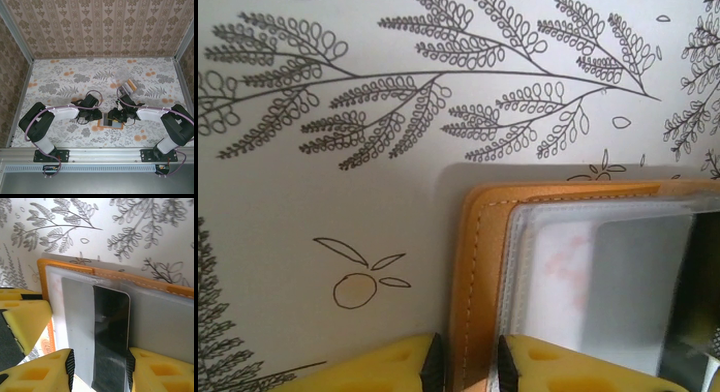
whether the spot at column 331, row 282 is farther from the viewer than the spot at column 594, row 246
No
From this vantage point, how far off is the leaf-patterned table at column 286, row 204? Reply in plain English.
The leaf-patterned table at column 286, row 204 lies at roughly 7.1 centimeters from the camera.
What's the distance to the card holder at column 464, row 267 from the camera position? Reply in plain English.
Seen from the camera, the card holder at column 464, row 267 lies at a depth of 8.5 centimeters.
Need to know the nearer one: the spot at column 381, row 349 or the spot at column 623, row 248. Reply in plain English.
Between the spot at column 381, row 349 and the spot at column 623, row 248, the one that comes first in depth is the spot at column 381, row 349.
